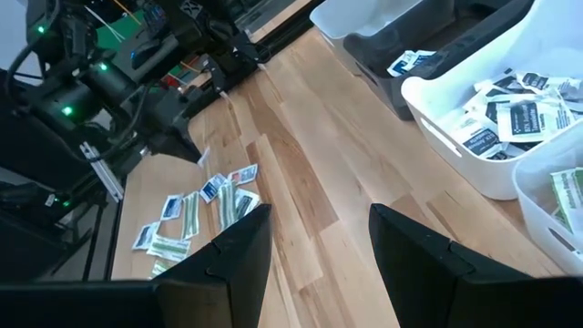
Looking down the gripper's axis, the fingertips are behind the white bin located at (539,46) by 0.250 meters.
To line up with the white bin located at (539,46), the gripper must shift right.
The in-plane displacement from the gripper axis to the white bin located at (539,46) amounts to 0.256 meters to the right and 0.063 meters up.
